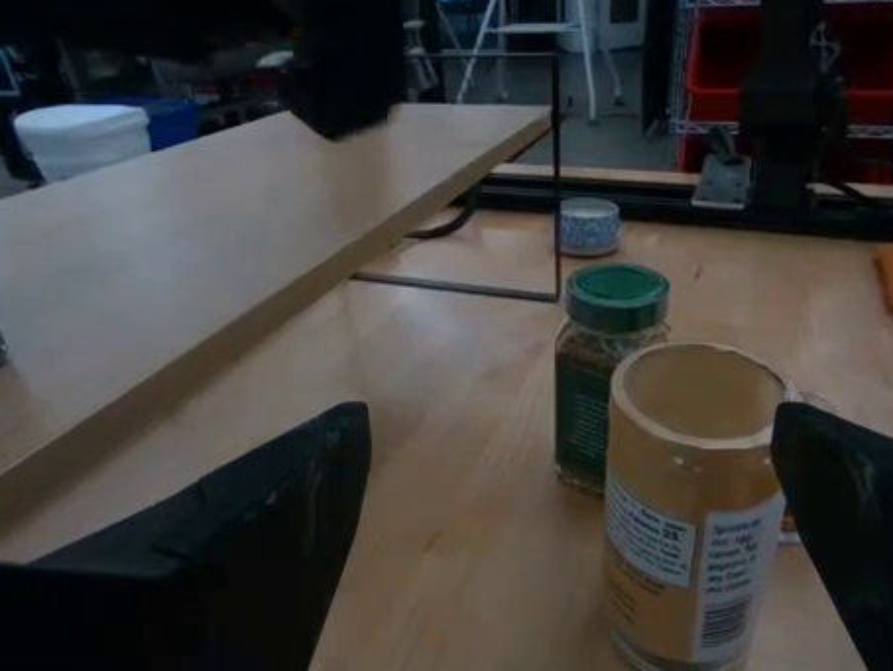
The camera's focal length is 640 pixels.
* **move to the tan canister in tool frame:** 4.2 cm to the right, 5.7 cm down, 6.2 cm forward.
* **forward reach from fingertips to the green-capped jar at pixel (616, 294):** 16.7 cm.
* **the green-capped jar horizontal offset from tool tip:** 3.2 cm to the right.
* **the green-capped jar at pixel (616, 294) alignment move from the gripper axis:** 3.2 cm to the right, 2.6 cm down.
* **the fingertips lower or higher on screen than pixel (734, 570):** Higher.
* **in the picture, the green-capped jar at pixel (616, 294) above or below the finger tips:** Above.
